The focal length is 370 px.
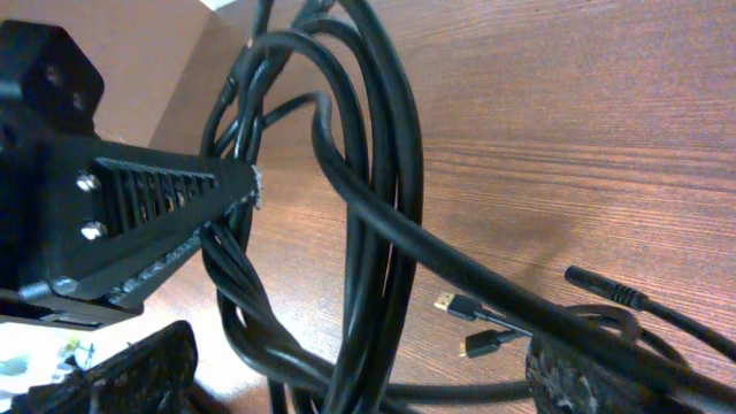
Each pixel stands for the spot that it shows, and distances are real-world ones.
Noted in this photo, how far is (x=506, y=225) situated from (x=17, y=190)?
0.30 m

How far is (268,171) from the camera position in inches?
21.55

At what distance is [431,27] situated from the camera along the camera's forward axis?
45.5 cm

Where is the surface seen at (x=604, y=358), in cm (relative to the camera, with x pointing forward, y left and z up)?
(7.7, -5.0, -3.2)

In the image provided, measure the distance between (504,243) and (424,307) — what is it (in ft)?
0.29

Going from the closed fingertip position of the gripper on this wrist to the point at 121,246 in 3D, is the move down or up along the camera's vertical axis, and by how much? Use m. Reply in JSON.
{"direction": "up", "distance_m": 0.019}

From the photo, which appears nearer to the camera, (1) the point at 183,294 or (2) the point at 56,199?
(2) the point at 56,199

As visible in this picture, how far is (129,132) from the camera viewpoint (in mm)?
851

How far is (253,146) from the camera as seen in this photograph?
6.95 inches

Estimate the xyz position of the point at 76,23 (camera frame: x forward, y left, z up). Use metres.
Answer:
(0.761, 0.593, 0.377)

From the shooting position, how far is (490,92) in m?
0.37

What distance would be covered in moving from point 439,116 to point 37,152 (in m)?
0.34

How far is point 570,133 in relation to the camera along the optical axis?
0.31m

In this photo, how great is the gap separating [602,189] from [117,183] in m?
0.31

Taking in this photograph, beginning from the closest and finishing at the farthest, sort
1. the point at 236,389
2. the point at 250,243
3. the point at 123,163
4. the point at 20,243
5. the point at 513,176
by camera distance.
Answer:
the point at 20,243 < the point at 123,163 < the point at 513,176 < the point at 236,389 < the point at 250,243

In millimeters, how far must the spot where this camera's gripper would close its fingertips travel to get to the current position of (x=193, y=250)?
108

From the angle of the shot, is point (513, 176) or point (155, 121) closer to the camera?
point (513, 176)

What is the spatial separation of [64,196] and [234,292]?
0.07m

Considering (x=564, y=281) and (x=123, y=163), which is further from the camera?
(x=564, y=281)

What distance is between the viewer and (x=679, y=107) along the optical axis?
26.8cm

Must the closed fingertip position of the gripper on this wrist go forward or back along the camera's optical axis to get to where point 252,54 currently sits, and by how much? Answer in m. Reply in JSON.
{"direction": "forward", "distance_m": 0.058}

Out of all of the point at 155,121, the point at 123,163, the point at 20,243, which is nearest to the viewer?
the point at 20,243

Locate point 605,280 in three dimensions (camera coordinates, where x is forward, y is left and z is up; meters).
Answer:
(0.249, -0.162, -0.049)

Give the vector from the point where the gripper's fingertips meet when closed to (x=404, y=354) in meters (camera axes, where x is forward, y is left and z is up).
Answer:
(0.230, -0.035, -0.095)

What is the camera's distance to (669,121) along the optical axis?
0.882 ft

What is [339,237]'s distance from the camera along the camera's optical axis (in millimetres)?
419

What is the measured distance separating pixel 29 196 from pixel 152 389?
111 millimetres
